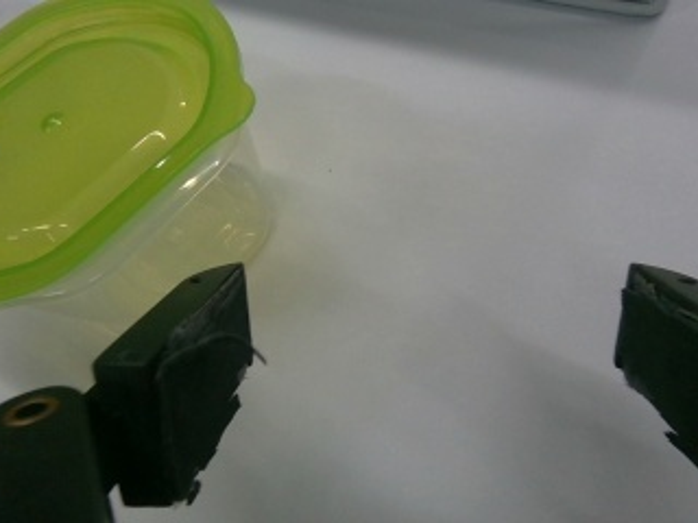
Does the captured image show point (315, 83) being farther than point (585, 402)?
Yes

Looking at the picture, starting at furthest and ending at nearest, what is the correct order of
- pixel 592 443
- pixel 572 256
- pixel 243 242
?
pixel 243 242
pixel 572 256
pixel 592 443

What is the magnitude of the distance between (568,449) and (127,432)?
10.1cm

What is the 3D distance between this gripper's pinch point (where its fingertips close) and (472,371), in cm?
3.5

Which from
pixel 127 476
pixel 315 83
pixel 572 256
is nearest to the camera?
pixel 127 476

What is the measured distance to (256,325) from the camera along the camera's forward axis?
0.508 ft

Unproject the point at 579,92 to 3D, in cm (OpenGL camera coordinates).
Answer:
(8.3, 6.1, -16.3)

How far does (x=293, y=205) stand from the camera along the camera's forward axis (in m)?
0.17

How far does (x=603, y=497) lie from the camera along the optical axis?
10.9 centimetres

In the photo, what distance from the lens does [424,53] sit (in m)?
0.19

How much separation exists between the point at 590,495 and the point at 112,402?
107 millimetres

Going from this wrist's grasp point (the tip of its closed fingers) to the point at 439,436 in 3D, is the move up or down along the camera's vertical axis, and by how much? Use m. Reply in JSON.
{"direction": "down", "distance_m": 0.041}

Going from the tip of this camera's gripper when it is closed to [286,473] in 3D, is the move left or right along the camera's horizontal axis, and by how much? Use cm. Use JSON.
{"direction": "left", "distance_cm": 3.6}

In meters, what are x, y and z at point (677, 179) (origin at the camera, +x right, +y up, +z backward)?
(0.103, 0.026, -0.139)

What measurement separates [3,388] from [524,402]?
0.560 ft

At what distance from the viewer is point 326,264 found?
0.16m

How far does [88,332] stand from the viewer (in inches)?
6.81

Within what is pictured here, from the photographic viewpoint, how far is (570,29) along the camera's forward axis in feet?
0.58

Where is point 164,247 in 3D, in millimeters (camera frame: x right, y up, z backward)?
(-67, 5, -181)

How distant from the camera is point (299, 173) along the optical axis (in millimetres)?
180

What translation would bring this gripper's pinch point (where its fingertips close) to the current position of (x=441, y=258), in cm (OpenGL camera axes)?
(1.0, 0.7, -3.7)

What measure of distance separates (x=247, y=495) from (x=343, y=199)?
9.7 cm

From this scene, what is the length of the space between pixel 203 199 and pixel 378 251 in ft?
0.24

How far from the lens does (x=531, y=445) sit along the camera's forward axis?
118 millimetres

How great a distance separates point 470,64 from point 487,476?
14.9cm

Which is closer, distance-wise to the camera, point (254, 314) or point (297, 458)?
point (297, 458)
